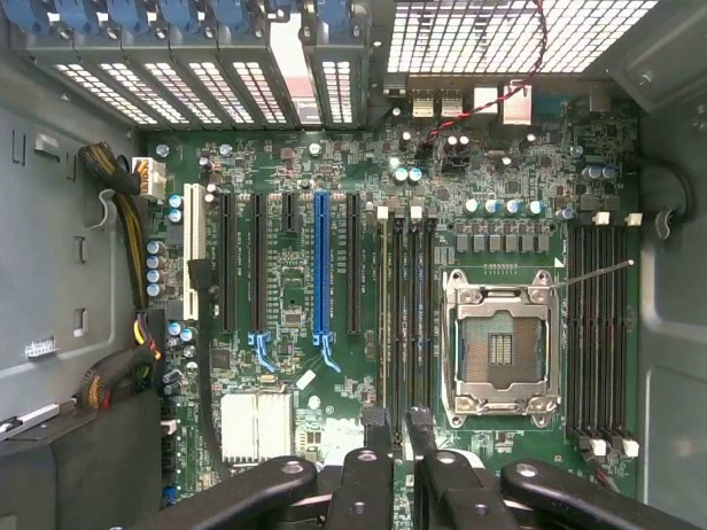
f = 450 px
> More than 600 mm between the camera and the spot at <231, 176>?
No
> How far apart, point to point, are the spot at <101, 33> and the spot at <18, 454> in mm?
Looks like 173 mm.
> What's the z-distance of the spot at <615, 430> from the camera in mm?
About 285 mm from the camera.
